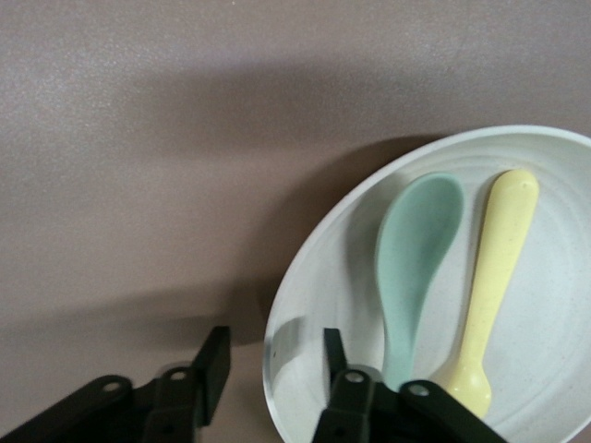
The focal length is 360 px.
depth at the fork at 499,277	0.177 meters.
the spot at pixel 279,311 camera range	0.151 meters.
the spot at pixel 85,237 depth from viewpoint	0.143 meters.
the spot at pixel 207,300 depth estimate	0.161 meters.
